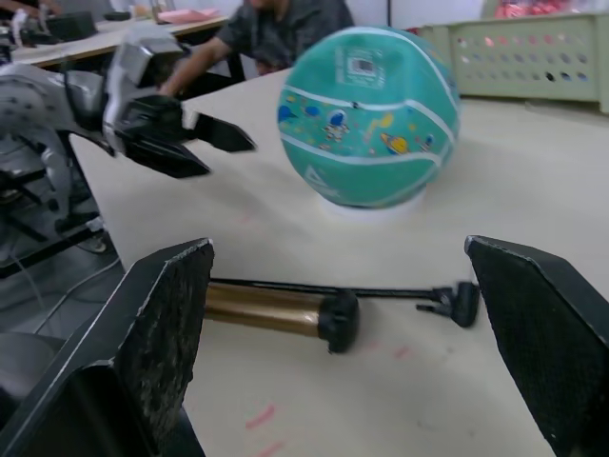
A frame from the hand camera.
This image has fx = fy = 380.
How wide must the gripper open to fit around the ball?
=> 15.5 centimetres.
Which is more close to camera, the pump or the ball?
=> The pump.
